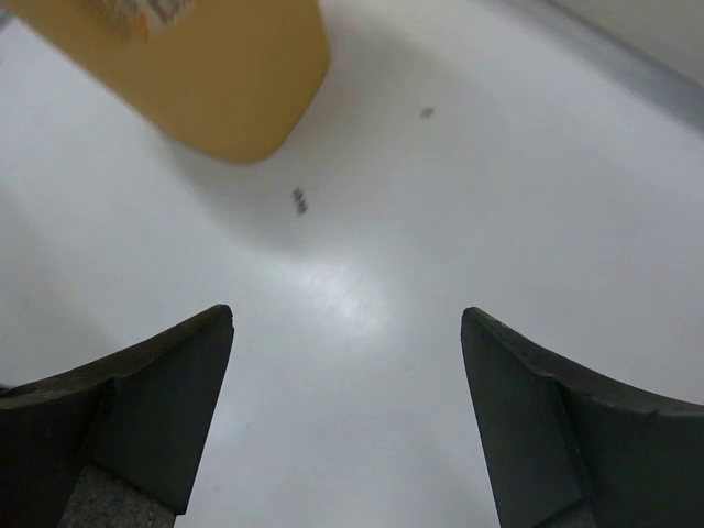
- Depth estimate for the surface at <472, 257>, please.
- Depth: 40.7 cm.
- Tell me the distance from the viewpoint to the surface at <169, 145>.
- It's roughly 50.6 cm from the lens.
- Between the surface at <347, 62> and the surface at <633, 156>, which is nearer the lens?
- The surface at <633, 156> is closer to the camera.
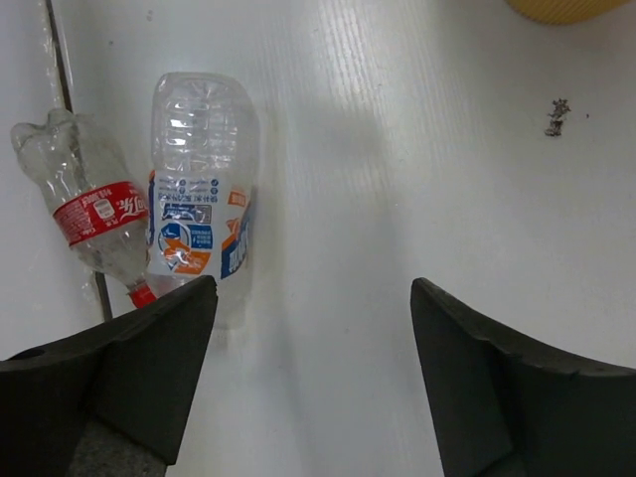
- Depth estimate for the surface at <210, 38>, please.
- Depth: 31.4 cm.
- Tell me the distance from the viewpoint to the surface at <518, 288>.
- It's roughly 29.8 cm from the lens.
